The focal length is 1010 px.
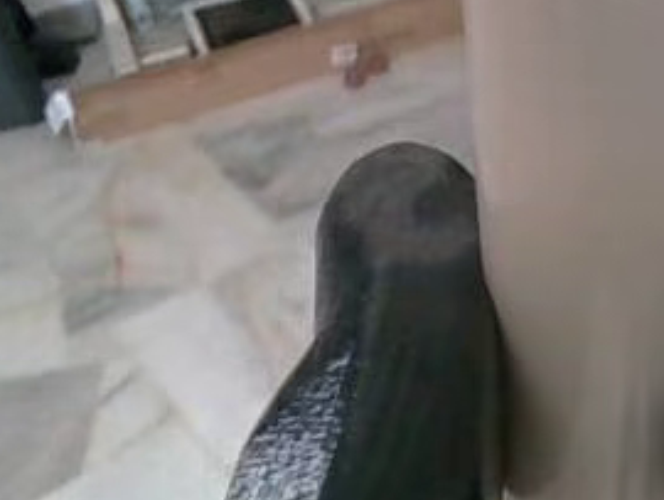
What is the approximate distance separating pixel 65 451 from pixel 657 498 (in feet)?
3.895

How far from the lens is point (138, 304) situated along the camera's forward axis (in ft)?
4.631

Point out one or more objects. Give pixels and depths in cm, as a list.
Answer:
- beige broom handle [623,139]: 6.1 cm

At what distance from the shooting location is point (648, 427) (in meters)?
0.078

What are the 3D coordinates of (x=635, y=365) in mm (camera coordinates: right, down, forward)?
(23, 9, 73)

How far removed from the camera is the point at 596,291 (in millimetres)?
69

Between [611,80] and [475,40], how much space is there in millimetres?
10

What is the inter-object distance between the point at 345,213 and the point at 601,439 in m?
0.029

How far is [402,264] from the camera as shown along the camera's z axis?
7.8cm

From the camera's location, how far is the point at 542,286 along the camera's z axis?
0.234 ft

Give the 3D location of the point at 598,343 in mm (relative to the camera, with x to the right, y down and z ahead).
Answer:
(20, 7, 72)

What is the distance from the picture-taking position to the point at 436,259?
78mm

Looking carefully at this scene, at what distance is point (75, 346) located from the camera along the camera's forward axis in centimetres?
136.8

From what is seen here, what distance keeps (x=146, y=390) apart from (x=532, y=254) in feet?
4.025

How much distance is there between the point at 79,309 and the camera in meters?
1.431
